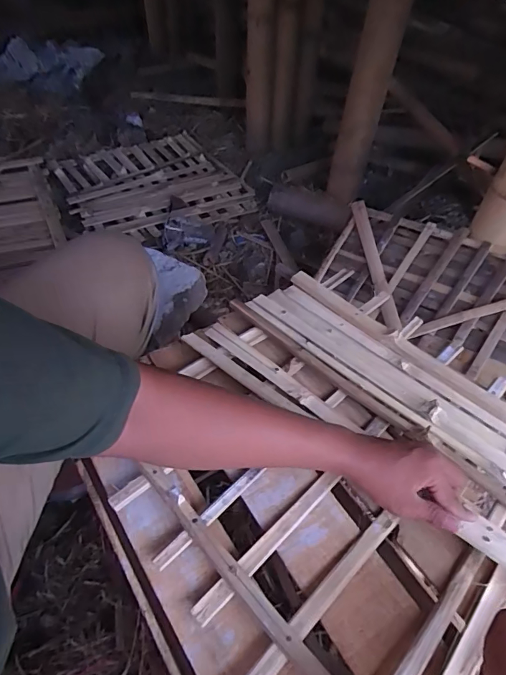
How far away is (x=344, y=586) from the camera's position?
1.446 ft

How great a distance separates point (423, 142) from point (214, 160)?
27.58 inches

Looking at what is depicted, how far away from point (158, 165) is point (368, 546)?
50.22 inches

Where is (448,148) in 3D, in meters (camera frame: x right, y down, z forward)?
(0.636, -0.613, 1.424)

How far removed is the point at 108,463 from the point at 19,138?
1.28 metres

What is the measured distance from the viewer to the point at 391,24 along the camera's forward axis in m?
1.00

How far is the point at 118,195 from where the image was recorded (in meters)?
1.29

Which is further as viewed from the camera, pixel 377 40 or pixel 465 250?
pixel 377 40

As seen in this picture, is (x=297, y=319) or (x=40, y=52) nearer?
(x=297, y=319)

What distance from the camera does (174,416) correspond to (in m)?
0.39

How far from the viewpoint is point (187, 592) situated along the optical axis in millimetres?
442

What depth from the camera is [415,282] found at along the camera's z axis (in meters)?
0.93

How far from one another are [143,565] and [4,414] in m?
0.25

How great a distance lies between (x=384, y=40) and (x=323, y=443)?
1.03 meters

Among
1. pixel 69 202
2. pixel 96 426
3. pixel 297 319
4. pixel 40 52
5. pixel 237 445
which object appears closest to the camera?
pixel 96 426

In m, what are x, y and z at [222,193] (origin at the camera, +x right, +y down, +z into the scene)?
(-0.094, -0.442, 1.363)

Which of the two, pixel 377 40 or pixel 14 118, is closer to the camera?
pixel 377 40

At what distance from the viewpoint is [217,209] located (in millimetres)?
1332

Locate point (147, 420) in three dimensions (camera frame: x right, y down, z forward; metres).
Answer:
(-0.090, 0.072, 0.378)

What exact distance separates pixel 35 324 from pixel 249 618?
345 millimetres

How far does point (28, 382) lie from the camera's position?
0.996ft

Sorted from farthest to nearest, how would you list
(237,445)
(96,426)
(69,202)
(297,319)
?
(69,202)
(297,319)
(237,445)
(96,426)

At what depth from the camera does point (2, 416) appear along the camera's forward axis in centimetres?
29.3
